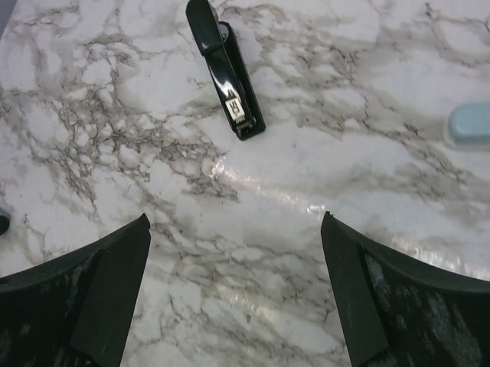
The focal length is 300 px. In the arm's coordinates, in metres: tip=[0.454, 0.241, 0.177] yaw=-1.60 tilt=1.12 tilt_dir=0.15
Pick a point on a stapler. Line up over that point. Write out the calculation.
Stapler: pixel (224, 72)
Where the gripper would land: (298, 237)
Gap right in the picture ≈ -0.055 m
Gap up in the picture ≈ 0.161 m
Picture right, in the arm's axes = (cos(yaw), sin(yaw)) = (cos(-1.60), sin(-1.60)) = (-0.029, -1.000)
Picture up, in the arm's axes = (-sin(yaw), cos(yaw)) = (1.000, -0.029)
Move = gap right × picture right + gap up × picture up = -0.055 × (-0.029, -1.000) + 0.161 × (1.000, -0.029) = (0.163, 0.050) m
New position = tip + move = (0.454, 0.241) + (0.163, 0.050) = (0.617, 0.291) m
Distance to move = √(0.163² + 0.050²) = 0.170 m
Lined up before moving (within 0.02 m)? 0.170 ≥ 0.02, so no
